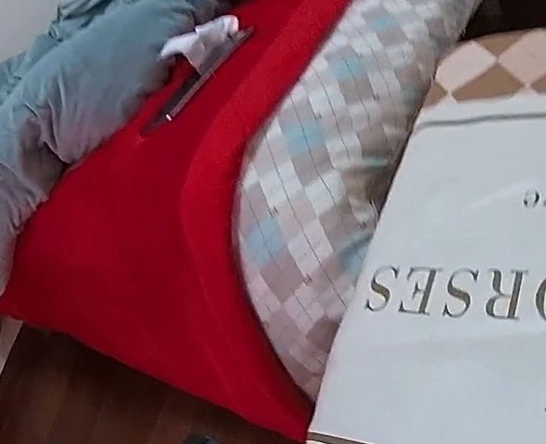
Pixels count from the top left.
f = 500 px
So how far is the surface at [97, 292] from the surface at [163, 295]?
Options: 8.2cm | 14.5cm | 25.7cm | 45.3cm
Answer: 14.5cm
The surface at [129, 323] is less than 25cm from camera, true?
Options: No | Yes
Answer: No
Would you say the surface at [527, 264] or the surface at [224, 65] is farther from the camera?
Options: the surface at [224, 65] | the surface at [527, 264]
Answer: the surface at [224, 65]
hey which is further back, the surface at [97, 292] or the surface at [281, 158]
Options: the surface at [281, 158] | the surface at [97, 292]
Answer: the surface at [97, 292]
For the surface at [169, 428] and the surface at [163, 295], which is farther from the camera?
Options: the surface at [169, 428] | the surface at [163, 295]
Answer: the surface at [169, 428]
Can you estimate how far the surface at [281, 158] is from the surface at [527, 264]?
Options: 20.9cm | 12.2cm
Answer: 20.9cm
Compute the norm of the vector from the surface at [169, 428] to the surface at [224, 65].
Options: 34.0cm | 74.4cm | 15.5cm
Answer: 74.4cm
